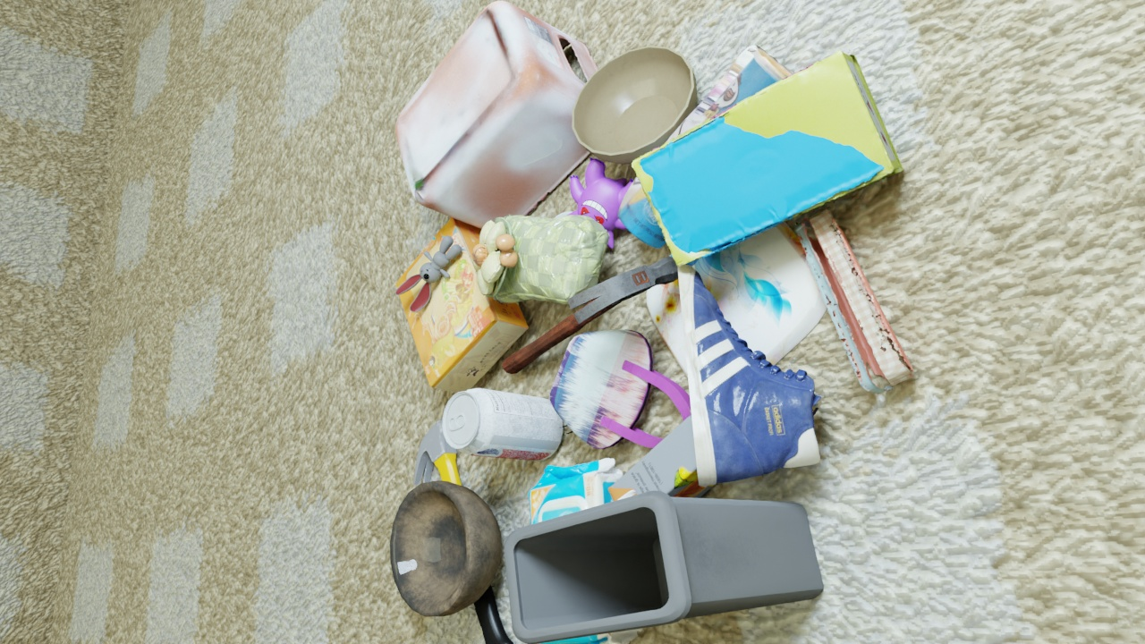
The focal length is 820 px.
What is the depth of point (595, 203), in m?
0.960
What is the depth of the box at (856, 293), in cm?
75.0
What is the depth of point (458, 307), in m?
1.083
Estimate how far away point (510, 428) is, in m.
0.943
